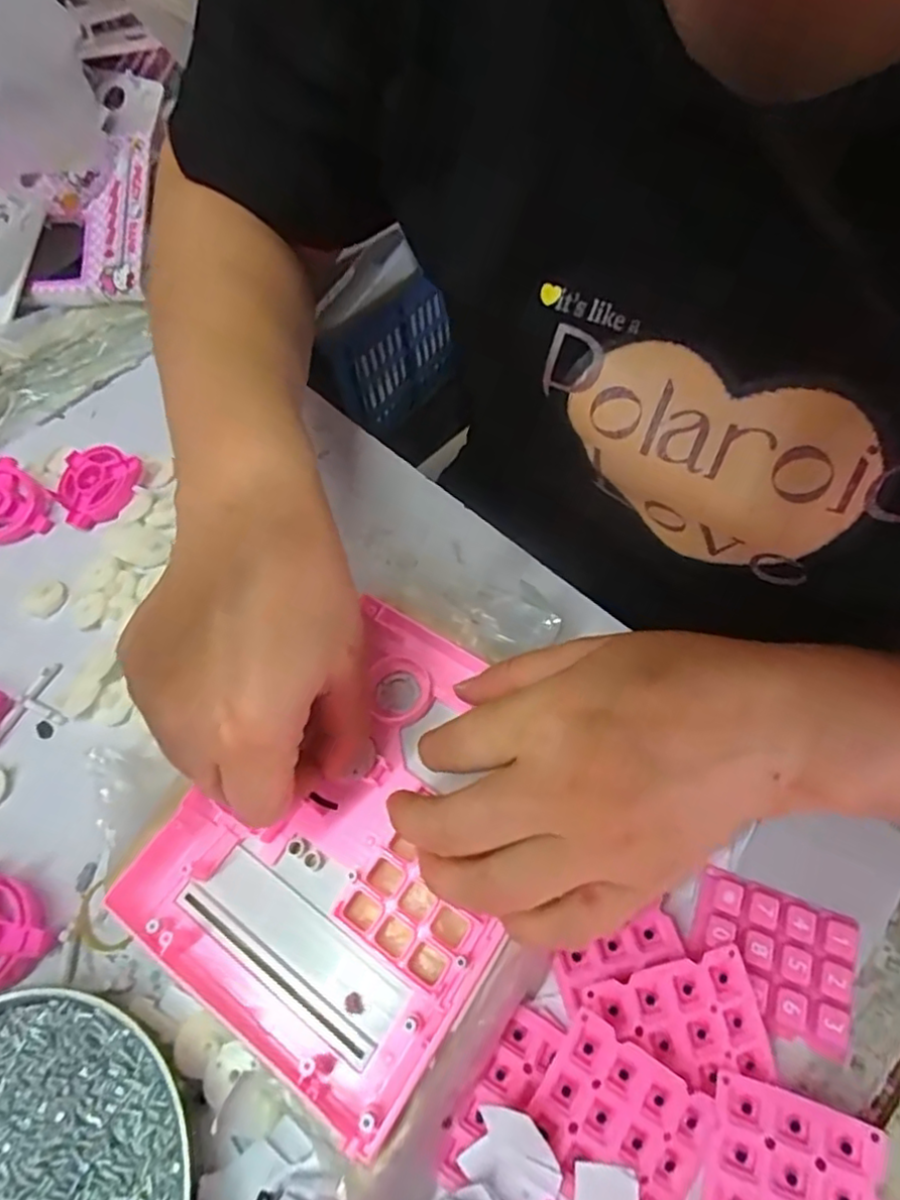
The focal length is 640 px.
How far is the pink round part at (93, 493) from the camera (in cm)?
40.0
